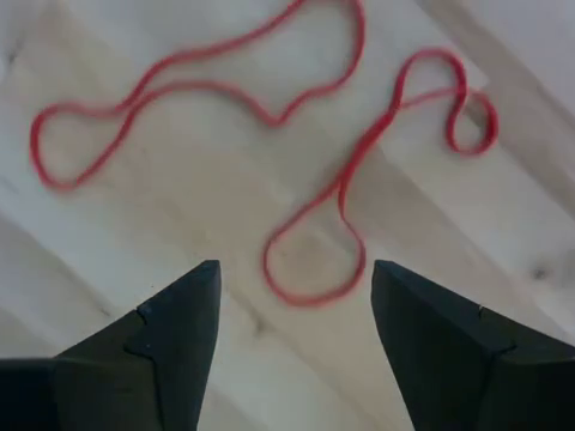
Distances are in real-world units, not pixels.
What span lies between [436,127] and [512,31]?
0.131ft

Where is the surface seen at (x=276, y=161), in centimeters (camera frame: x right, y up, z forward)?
(-0.5, 2.2, 15.8)

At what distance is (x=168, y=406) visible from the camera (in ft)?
0.210

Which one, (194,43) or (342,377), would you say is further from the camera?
(342,377)

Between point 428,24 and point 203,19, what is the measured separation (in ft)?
0.269

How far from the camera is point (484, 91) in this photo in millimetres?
146

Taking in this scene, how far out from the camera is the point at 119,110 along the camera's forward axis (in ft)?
0.509

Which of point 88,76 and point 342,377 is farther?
point 342,377

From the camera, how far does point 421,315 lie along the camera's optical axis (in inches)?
3.18

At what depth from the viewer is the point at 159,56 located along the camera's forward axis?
0.487ft

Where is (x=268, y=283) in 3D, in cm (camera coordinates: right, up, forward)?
(-0.9, -3.0, 17.4)

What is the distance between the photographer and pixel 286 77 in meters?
0.148

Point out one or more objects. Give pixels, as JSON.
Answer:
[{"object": "thin red rubber band", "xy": [328, 228]}]

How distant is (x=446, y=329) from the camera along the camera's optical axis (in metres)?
0.072

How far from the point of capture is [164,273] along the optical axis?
176mm

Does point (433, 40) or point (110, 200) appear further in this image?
point (110, 200)

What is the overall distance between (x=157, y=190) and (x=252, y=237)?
4.5 centimetres

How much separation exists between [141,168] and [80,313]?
82mm
